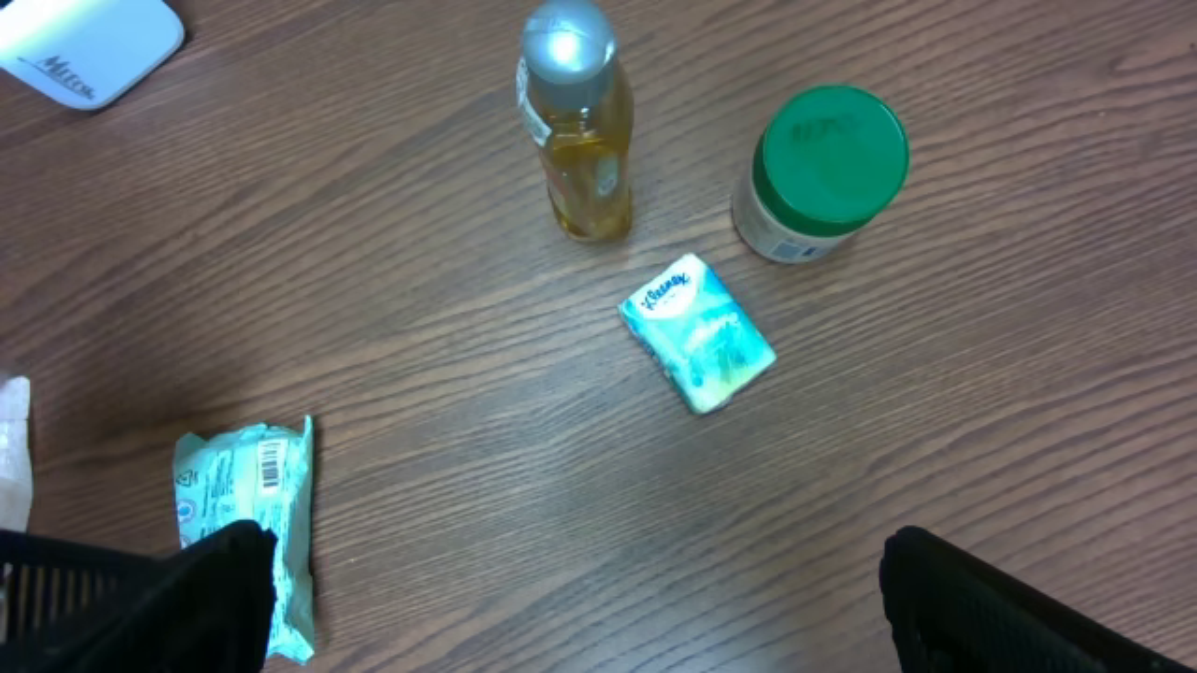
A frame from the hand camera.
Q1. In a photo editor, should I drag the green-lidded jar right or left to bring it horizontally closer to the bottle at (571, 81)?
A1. left

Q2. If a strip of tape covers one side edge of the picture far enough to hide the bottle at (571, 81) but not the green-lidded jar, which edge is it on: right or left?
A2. left

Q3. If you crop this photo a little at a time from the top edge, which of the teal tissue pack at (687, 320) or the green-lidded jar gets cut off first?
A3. the green-lidded jar

